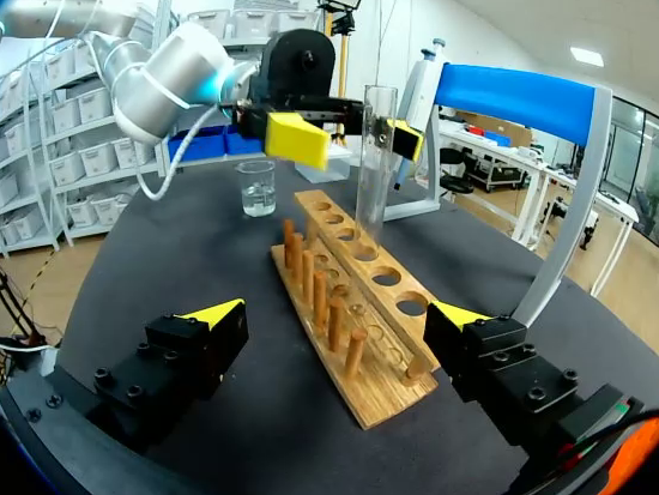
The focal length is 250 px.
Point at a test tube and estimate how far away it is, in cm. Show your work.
Pixel: (376, 162)
Edges: (360, 170), (391, 173)
Apparent size = sqrt((391 - 360)^2 + (173 - 170)^2) = 31 px
Actual size: about 2.1 cm
Depth = focal length * actual size / apparent size = 250 * 2.1 / 31 = 16.9 cm
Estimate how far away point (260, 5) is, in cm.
159.6
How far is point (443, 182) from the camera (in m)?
1.98
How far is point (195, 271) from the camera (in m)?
0.28
